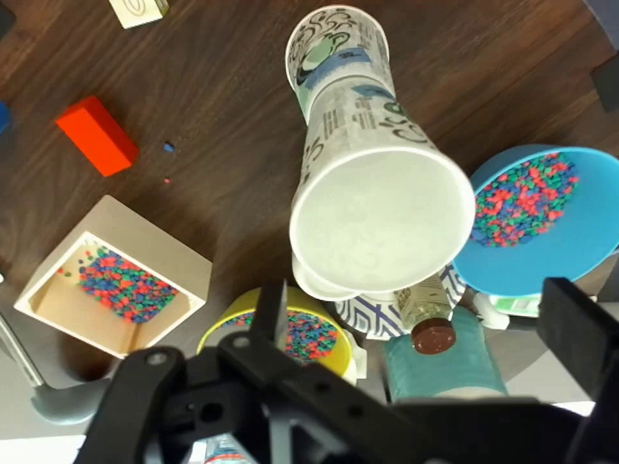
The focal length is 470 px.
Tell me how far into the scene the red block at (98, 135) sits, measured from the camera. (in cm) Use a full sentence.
The depth of the red block at (98, 135) is 40.4 cm.
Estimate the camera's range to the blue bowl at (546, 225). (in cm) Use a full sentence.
From the lens, the blue bowl at (546, 225) is about 53.1 cm away.
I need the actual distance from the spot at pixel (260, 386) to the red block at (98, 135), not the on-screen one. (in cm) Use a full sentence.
The 3D distance between the spot at pixel (260, 386) and the red block at (98, 135) comes to 36.6 cm.
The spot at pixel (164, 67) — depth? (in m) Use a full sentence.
The distance between the lens and the spot at pixel (164, 67) is 0.402 m.
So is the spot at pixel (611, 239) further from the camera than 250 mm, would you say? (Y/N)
Y
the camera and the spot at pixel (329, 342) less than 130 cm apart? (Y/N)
Y
